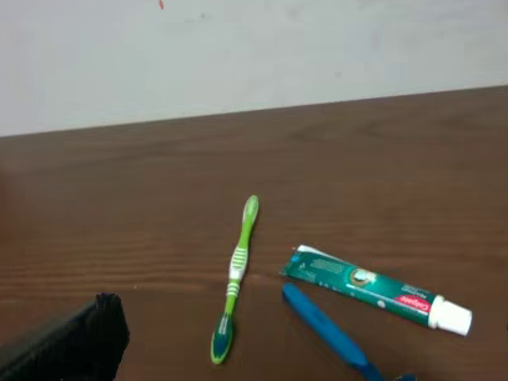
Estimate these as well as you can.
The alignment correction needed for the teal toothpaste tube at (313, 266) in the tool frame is 0.5 cm right and 13.6 cm down.
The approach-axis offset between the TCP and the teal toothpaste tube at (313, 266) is 17.9 cm.
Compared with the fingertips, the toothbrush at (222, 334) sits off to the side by 5.7 cm left.
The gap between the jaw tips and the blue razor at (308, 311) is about 19.4 cm.
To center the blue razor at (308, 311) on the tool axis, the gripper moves 0.1 cm right and 13.9 cm down.
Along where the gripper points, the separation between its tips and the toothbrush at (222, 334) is 12.6 cm.
